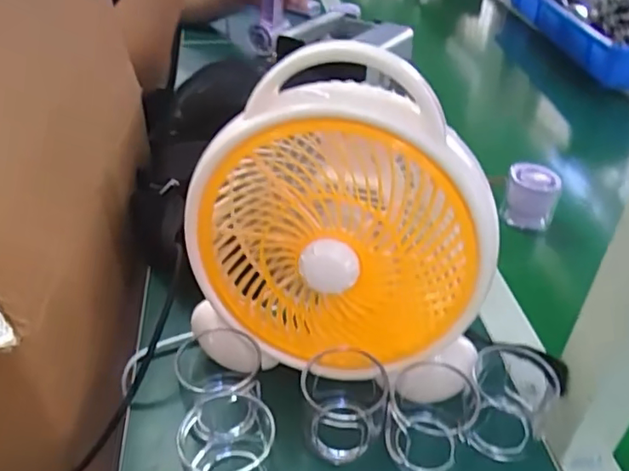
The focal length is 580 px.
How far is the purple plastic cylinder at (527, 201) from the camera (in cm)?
65.1
